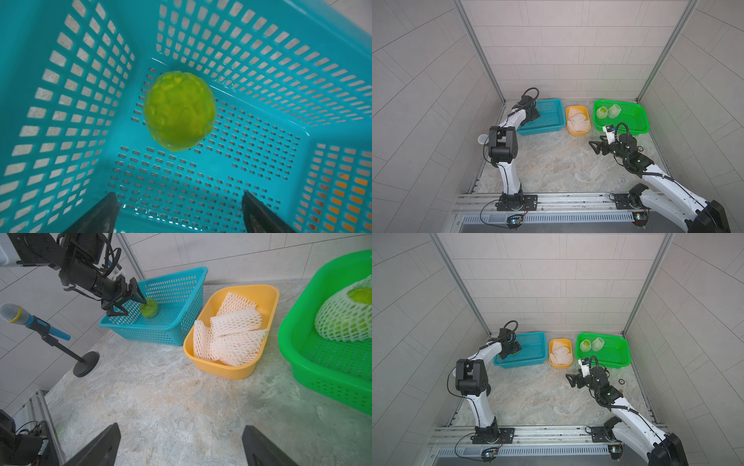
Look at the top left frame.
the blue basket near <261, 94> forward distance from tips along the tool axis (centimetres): 10.0
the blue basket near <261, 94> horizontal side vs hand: right
